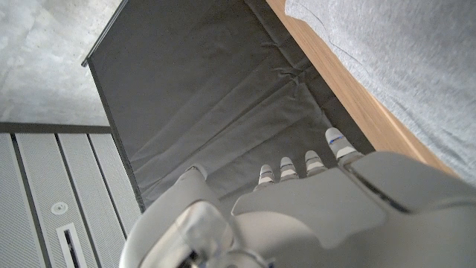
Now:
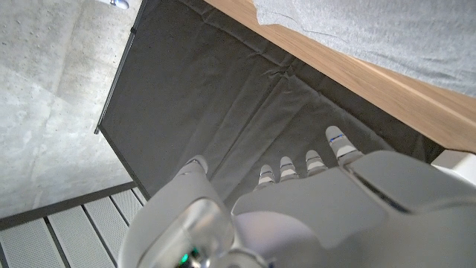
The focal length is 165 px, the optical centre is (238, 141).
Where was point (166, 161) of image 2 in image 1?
[150, 123]
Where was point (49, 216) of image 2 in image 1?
[17, 134]
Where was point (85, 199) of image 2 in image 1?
[60, 129]
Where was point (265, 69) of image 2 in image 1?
[277, 65]
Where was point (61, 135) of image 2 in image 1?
[43, 53]
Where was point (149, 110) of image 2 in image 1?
[144, 62]
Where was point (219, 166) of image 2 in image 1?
[202, 148]
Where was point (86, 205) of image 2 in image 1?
[60, 135]
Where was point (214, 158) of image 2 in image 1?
[198, 138]
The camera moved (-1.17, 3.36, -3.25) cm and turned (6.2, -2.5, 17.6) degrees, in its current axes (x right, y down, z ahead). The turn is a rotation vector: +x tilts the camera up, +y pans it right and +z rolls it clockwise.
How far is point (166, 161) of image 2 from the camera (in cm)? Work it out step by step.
In image 1: (150, 123)
Lens distortion: small
Without the rotation = (150, 123) rotated by (-6.2, 2.5, -17.6) degrees = (160, 167)
Parallax in x = 160 - 166 = -6 px, too small to triangulate
Depth ≈ 74.5 cm
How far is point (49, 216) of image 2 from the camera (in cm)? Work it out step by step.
In image 1: (17, 134)
Lens distortion: small, but non-square pixels can throw off triangulation
Depth ≈ 119.9 cm
